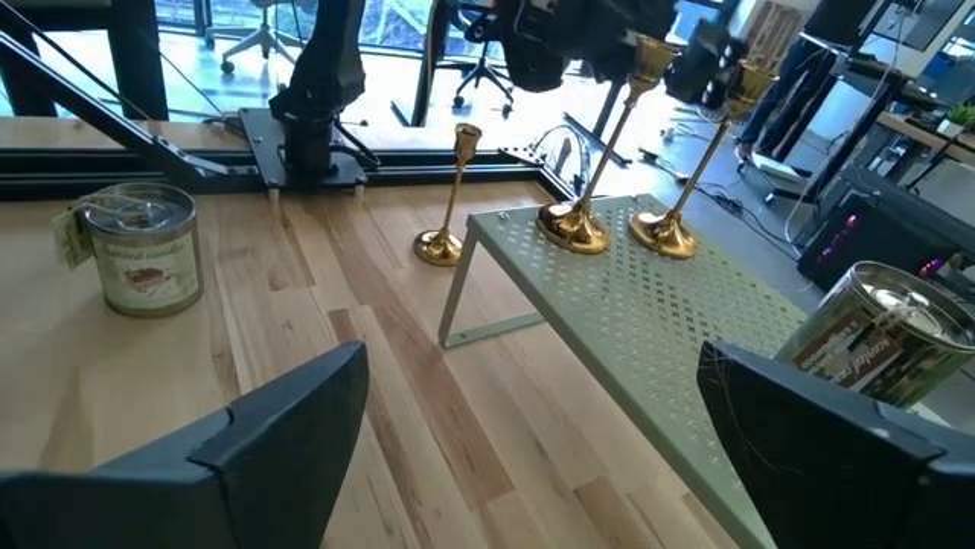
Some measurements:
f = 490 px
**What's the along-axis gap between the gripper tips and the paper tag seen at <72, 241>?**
10.8in

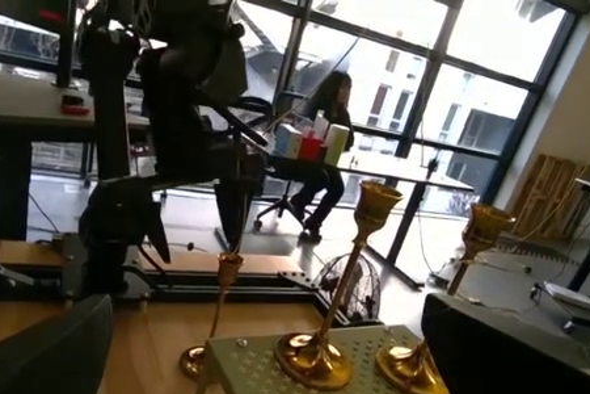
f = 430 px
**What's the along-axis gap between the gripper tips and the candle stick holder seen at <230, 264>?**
14.0in

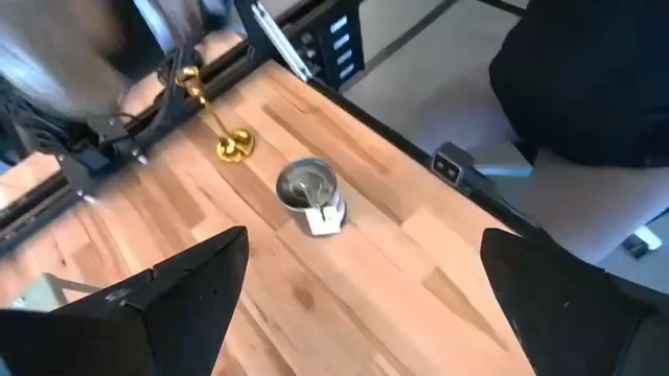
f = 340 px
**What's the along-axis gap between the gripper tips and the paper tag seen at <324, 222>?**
11.3in

